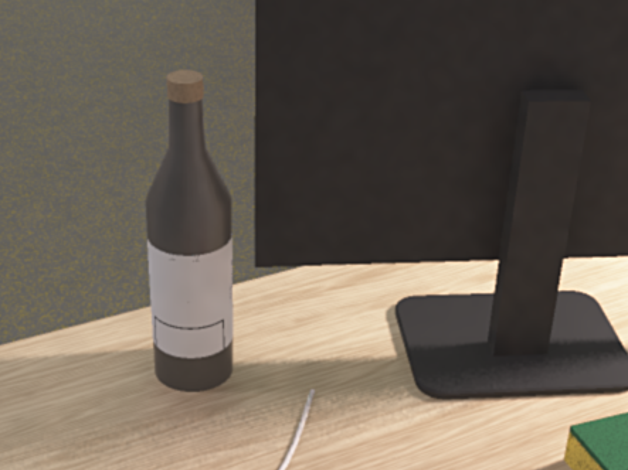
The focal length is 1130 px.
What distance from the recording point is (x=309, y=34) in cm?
95.4

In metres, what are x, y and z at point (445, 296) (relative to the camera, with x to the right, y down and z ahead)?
(0.140, 0.066, 1.203)

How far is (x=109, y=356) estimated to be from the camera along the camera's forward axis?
111.0 centimetres

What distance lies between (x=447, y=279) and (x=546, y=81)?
31.8 cm

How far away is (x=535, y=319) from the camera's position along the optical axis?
1095 millimetres

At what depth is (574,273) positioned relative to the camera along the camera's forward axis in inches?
50.00

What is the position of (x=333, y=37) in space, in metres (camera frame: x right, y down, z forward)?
(0.017, -0.166, 0.958)

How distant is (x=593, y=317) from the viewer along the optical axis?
1.18 m

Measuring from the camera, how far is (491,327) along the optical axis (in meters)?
1.12

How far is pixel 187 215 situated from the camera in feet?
3.19

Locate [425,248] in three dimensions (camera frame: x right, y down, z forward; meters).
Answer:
(0.106, 0.013, 1.072)

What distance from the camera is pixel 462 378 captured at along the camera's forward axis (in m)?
1.08

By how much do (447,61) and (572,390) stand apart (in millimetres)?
337

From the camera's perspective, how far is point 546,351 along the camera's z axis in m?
1.12

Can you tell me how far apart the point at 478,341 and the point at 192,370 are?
290 mm

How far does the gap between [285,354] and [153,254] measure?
0.19 m
